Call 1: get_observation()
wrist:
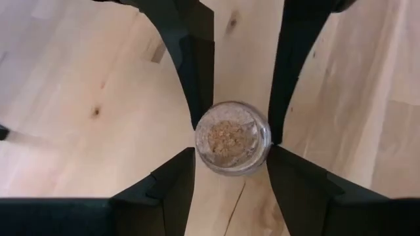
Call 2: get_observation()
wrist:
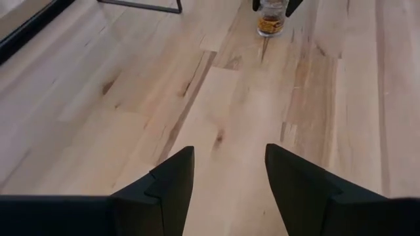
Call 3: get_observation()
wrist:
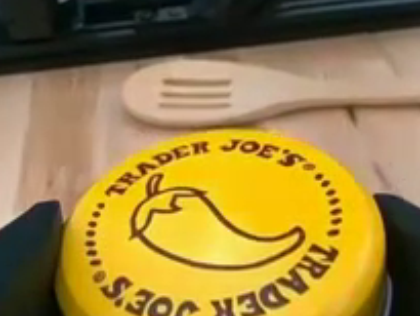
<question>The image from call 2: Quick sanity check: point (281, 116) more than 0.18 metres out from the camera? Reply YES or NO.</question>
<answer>YES.</answer>
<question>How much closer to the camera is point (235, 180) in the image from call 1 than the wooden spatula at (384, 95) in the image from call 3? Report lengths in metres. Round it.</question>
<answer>0.23</answer>
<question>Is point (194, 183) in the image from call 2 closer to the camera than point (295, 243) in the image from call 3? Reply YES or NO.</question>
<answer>NO.</answer>
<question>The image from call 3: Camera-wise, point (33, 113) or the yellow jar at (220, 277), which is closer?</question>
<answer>yellow jar at (220, 277)</answer>
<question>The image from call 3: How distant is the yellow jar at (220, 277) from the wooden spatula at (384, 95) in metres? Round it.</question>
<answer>0.31</answer>
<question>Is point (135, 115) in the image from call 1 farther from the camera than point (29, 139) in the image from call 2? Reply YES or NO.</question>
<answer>NO.</answer>
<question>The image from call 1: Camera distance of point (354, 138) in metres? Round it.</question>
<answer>0.15</answer>
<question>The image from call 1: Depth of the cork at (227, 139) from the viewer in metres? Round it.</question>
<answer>0.10</answer>
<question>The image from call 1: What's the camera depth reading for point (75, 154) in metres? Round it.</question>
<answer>0.18</answer>
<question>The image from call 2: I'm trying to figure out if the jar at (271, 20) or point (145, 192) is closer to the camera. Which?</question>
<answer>point (145, 192)</answer>
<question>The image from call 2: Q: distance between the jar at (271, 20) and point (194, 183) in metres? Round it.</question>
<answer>0.26</answer>
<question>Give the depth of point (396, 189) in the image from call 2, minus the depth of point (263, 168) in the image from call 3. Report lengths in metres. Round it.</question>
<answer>0.10</answer>
